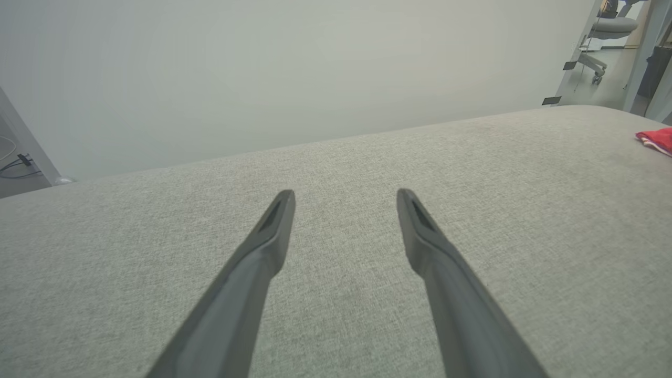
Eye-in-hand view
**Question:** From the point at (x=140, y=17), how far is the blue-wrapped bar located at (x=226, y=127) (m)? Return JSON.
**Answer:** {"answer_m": null}

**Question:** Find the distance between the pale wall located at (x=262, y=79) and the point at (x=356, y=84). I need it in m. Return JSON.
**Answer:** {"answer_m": 0.185}

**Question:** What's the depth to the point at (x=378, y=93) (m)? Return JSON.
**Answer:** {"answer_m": 0.541}

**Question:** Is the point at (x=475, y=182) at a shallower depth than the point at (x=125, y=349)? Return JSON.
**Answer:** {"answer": false}

